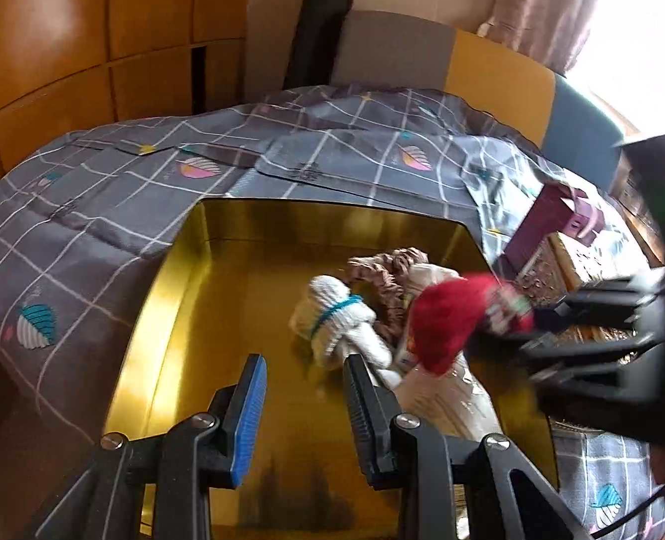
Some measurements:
Given 0.4 m, is the brown scrunchie located at (x=391, y=267) nearer the camera than that? Yes
Could you estimate how far the grey checked cover located at (x=111, y=212) is from the camera in metres? Reply in plain English. It's about 0.321 m away.
Compute the depth of the box located at (x=191, y=292) in camera coordinates. (in metres) Reply in plain English. Roughly 0.257 m from the viewpoint.
Distance of point (x=222, y=451) from the lens in metres? Reply in plain English. Maybe 0.062 m.
